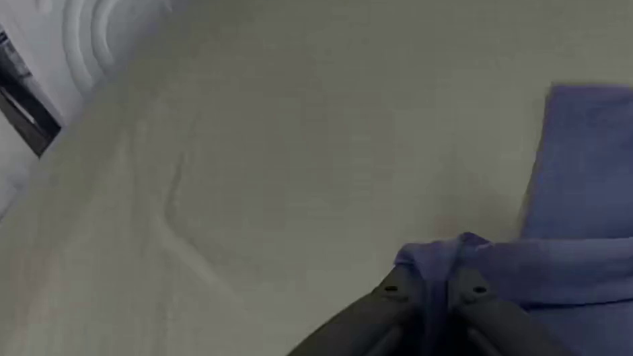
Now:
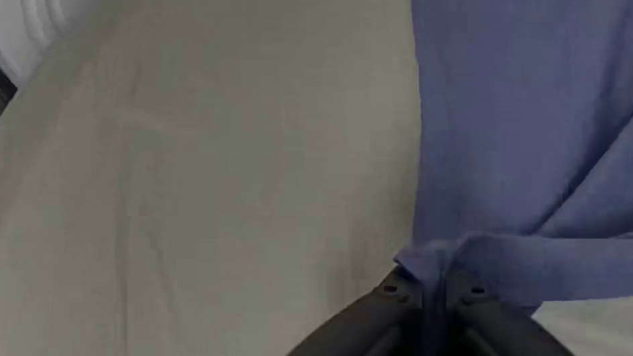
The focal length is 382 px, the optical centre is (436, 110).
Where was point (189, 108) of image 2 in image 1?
[232, 258]
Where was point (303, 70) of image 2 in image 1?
[365, 242]
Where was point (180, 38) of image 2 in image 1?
[225, 143]
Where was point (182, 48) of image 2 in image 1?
[226, 160]
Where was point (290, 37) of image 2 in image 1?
[350, 183]
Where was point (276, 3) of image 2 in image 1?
[336, 120]
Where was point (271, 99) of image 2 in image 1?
[327, 278]
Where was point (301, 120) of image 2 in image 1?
hidden
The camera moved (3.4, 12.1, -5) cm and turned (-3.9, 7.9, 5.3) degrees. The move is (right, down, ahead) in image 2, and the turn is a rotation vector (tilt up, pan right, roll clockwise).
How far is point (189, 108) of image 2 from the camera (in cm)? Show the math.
In image 1: (232, 258)
Lens distortion: too large to triangulate
Depth ~ 30.3 cm
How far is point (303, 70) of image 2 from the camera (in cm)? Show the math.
In image 1: (365, 242)
Lens distortion: too large to triangulate
Depth ~ 31.8 cm
